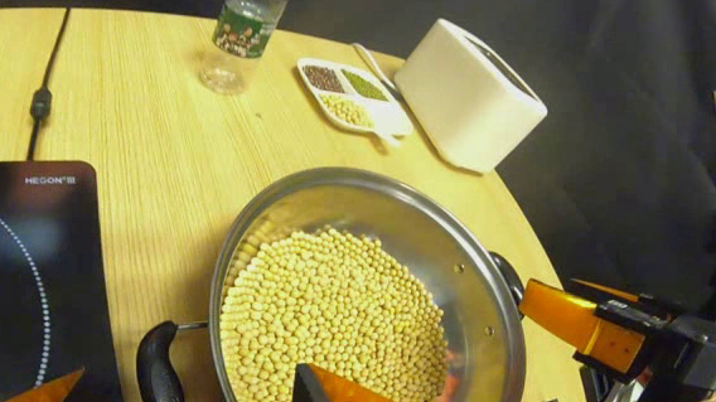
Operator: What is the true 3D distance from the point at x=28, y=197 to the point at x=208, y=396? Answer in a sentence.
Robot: Measured point to point, the point at x=28, y=197 and the point at x=208, y=396 are 19.5 centimeters apart.
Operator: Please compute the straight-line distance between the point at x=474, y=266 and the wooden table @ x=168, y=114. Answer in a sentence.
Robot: Measured in 3D, the distance from the point at x=474, y=266 to the wooden table @ x=168, y=114 is 34.7 centimeters.
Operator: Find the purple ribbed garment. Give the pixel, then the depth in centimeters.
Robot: This photo doesn't show any purple ribbed garment.
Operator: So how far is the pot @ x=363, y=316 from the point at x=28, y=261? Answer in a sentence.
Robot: The 3D distance between the pot @ x=363, y=316 and the point at x=28, y=261 comes to 24.5 centimeters.
